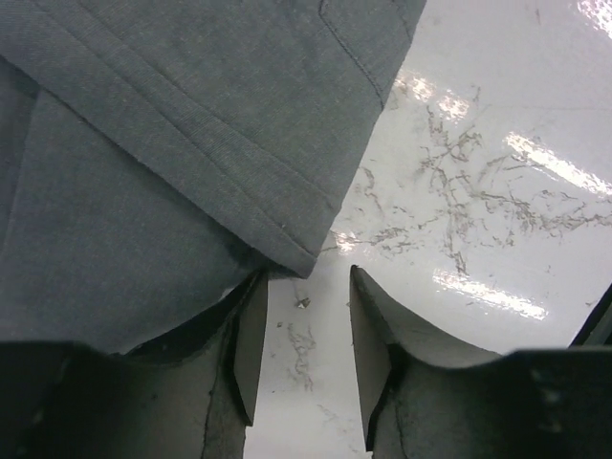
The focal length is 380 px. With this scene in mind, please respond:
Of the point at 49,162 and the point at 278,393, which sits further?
the point at 278,393

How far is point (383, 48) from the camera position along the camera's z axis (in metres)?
0.129

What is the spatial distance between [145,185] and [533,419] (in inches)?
4.59

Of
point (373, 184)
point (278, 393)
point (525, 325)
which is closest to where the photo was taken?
point (373, 184)

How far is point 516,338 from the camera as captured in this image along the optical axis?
204mm

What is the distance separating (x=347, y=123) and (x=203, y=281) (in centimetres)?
7.7

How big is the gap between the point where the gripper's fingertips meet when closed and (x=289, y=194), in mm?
35

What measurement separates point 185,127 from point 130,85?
0.019 meters

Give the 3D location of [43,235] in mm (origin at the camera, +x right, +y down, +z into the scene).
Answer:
(-84, 1, 116)

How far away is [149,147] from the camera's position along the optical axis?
115 mm

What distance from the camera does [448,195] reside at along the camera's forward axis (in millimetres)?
166

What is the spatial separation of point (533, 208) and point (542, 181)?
14mm

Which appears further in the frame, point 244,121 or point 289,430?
point 289,430

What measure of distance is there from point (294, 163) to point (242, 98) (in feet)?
0.090

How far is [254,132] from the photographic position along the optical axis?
0.409 ft

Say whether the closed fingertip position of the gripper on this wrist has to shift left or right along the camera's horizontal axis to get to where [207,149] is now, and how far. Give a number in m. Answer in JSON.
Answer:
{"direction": "left", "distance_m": 0.032}

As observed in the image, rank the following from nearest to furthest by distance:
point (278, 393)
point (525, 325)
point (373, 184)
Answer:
point (373, 184)
point (278, 393)
point (525, 325)

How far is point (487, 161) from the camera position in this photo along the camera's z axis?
6.47 inches

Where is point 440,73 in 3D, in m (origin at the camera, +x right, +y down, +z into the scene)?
(0.051, -0.062, 0.147)

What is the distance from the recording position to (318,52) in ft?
0.401

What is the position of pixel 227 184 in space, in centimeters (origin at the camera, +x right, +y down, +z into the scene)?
(-2.8, -1.6, 12.4)

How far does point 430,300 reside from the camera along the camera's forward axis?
0.182m

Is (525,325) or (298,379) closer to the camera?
(298,379)

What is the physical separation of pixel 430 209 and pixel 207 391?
13.0 cm

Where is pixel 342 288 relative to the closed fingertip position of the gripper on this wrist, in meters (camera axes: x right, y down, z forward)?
(0.016, 0.007, 0.019)

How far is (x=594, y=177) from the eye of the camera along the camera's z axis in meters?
0.180

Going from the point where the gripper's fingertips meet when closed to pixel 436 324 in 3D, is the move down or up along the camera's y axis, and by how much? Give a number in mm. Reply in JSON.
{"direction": "down", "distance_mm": 28}
